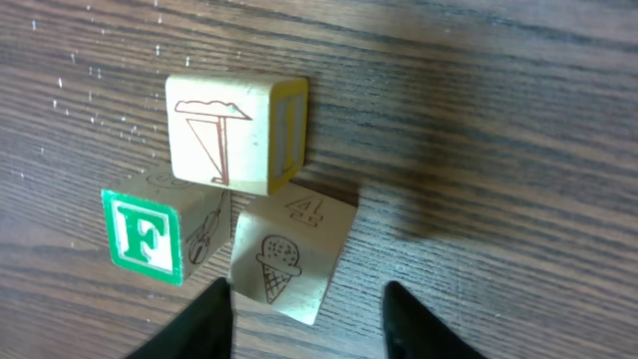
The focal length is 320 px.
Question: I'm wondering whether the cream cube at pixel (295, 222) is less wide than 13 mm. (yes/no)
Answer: No.

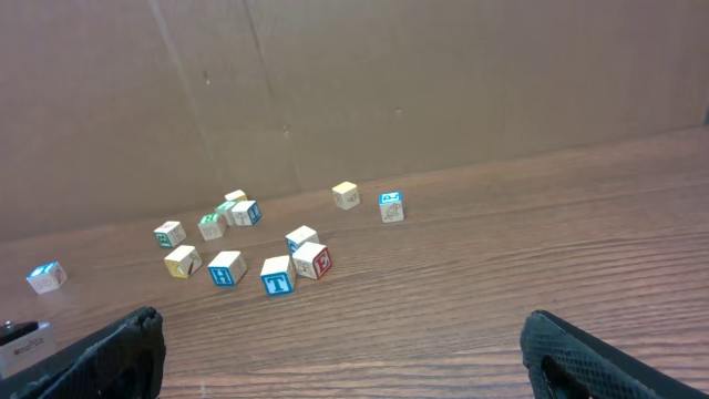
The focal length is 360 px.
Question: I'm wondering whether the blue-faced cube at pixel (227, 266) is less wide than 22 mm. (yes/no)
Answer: No.

